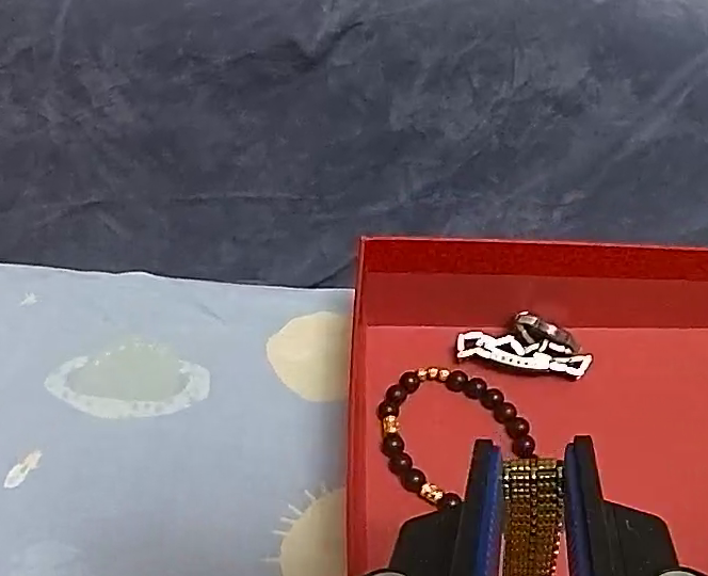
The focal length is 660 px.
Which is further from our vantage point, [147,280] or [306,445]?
[147,280]

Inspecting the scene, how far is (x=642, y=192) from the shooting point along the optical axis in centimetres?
67.4

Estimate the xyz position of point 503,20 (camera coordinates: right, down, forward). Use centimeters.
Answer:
(14.1, -27.5, 62.7)

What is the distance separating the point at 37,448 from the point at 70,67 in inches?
24.10

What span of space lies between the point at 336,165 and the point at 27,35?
1.419ft

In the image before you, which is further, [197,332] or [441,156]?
[441,156]

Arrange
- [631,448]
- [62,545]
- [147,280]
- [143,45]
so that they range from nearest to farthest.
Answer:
[62,545] < [631,448] < [147,280] < [143,45]

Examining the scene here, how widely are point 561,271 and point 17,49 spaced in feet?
2.448

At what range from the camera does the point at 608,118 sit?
2.120ft

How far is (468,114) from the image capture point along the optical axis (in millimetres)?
678

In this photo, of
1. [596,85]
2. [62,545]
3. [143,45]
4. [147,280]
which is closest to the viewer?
[62,545]

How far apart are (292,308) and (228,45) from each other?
19.20 inches

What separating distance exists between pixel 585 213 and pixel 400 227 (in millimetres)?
212

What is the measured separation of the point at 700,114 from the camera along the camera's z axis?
2.041ft

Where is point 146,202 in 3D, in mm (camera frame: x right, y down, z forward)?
(-267, -106, 808)

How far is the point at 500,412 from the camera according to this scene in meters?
0.247

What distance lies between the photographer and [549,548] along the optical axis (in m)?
0.115

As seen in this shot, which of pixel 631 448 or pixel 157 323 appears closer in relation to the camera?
pixel 631 448

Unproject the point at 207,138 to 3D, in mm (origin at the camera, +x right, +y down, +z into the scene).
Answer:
(-177, -171, 750)

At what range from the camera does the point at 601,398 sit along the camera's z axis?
25.3 cm

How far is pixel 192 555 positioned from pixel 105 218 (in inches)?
27.23

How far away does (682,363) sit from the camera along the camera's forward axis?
0.865ft

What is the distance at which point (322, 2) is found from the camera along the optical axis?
0.653 metres
